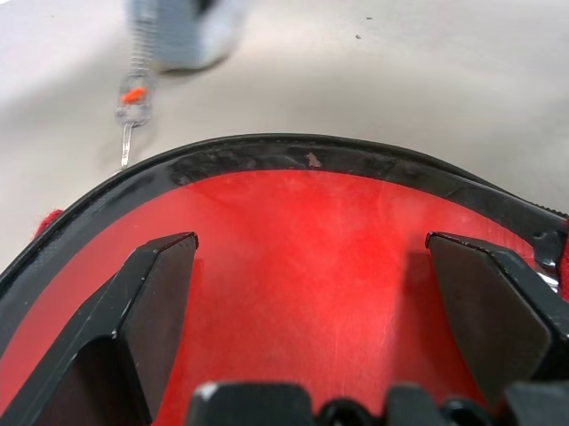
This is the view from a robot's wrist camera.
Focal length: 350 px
**I need the actual distance from point (x=489, y=383) to the table tennis paddle at (x=293, y=257), not the on-screen one. Round it.**
Approximately 2 inches

**Say the depth of the table tennis paddle at (x=293, y=257). Round it.**
Approximately 4 inches

**How far off is point (x=163, y=156) from whoever took this picture? Round it.**
Approximately 5 inches

**Which one is deeper in the image, point (x=349, y=362) or point (x=344, y=53)?**
Point (x=344, y=53)

**Can you tell how far point (x=138, y=185) is from the camera? Round it.**
Approximately 5 inches

